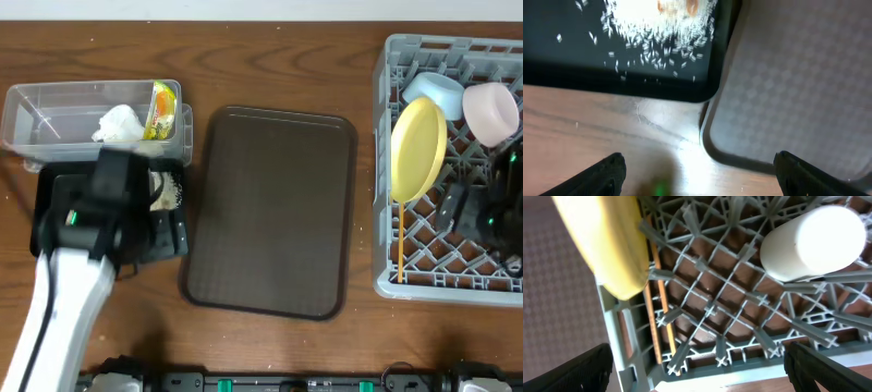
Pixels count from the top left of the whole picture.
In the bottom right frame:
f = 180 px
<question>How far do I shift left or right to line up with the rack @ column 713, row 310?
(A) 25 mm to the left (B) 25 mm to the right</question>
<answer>(B)</answer>
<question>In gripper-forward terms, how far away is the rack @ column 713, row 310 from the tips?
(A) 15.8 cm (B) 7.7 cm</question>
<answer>(A)</answer>
